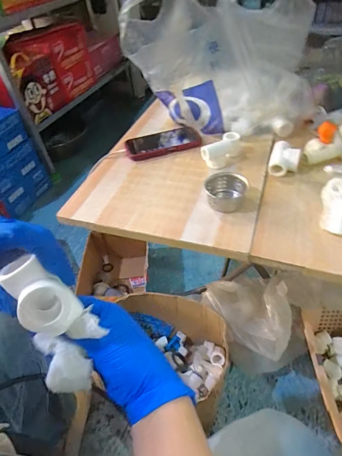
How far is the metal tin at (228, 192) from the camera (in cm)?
55.7
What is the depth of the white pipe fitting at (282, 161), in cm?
61.5
